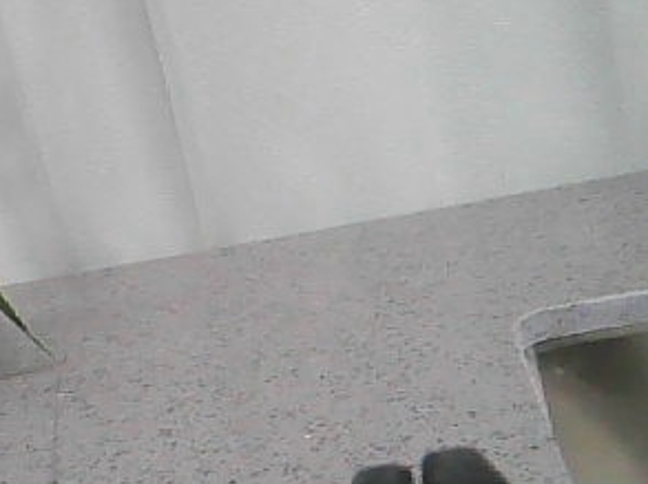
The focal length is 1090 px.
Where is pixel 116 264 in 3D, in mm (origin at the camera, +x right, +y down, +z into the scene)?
(-115, 12, 606)

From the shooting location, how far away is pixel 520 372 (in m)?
0.39

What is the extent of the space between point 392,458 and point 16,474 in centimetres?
14.1

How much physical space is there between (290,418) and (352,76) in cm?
24.2

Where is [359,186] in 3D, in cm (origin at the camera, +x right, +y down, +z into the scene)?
(1.9, -3.0, 59.3)

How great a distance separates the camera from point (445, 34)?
0.57 m

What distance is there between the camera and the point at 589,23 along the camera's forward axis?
568mm

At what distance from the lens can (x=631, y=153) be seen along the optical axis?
1.921 ft

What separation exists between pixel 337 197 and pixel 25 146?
0.17m

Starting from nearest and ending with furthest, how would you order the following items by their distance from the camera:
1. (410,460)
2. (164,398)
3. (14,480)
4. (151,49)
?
(410,460)
(14,480)
(164,398)
(151,49)

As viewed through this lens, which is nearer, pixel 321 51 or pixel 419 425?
pixel 419 425

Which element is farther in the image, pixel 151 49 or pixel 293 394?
pixel 151 49

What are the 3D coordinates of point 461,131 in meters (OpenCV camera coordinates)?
(0.073, -0.059, 0.585)

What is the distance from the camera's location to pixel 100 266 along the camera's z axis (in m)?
0.61

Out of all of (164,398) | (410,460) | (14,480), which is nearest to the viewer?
(410,460)

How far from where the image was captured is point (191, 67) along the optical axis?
575mm

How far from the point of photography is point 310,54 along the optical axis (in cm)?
57.5

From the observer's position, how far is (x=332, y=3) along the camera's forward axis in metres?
0.57

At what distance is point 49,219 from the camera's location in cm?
60.1

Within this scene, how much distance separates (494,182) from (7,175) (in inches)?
10.36

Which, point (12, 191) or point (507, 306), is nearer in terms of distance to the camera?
point (507, 306)

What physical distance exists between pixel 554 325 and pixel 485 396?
2.95 inches

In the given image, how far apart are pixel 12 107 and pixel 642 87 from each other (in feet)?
1.09
